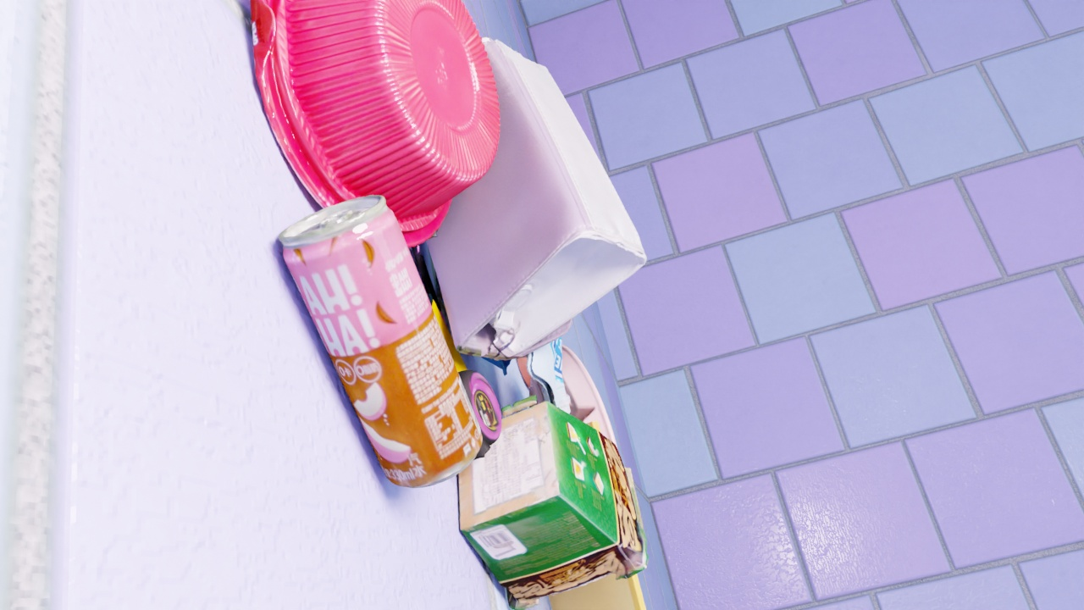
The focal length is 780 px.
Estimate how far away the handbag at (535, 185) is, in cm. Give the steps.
Endpoints: (499, 40), (499, 360)
Real size ≈ 24.2 cm
Apparent size = 360 - 40 = 320 px
Depth = focal length * real size / apparent size = 780 * 24.2 / 320 = 59.0 cm
